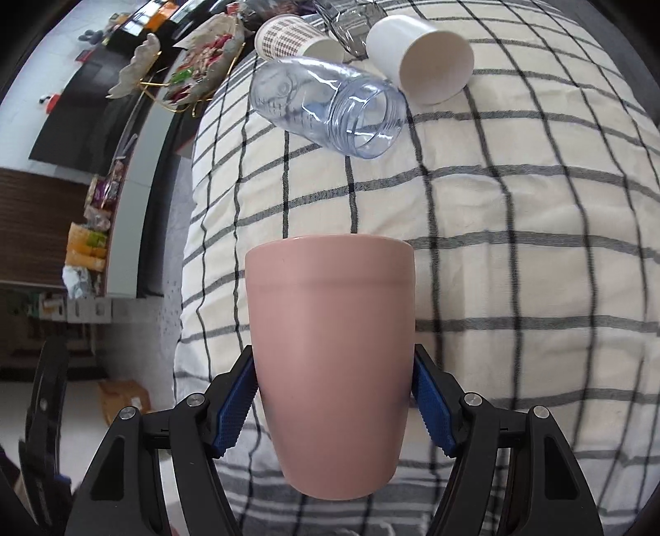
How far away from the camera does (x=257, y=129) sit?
236 millimetres

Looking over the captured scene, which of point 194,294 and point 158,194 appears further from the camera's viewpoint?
point 158,194

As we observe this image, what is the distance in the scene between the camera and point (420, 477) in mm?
137

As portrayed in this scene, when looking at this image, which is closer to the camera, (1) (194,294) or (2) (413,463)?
(2) (413,463)

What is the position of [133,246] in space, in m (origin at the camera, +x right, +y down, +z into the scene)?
(-1.118, -0.209, 1.081)

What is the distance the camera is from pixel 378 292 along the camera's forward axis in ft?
0.277

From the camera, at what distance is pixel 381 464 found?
8.8 centimetres

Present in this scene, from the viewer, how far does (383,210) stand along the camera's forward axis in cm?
16.6

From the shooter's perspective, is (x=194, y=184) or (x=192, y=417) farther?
(x=194, y=184)

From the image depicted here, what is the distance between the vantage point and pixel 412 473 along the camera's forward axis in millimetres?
140

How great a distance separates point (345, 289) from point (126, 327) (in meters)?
2.432

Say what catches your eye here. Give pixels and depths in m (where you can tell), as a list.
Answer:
- clear plastic cup (330, 105)
- white cup (420, 57)
- pink cup (332, 351): 0.081 m
- patterned paper cup (288, 37)
- checked cloth (515, 247): 0.124 m

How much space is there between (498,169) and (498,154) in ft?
0.041

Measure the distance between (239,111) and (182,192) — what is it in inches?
51.35

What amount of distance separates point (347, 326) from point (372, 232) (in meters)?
0.103

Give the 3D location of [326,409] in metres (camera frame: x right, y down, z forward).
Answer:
(-0.002, 0.044, 0.082)

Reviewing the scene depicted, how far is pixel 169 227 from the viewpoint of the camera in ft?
4.244

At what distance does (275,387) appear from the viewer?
9.0 cm
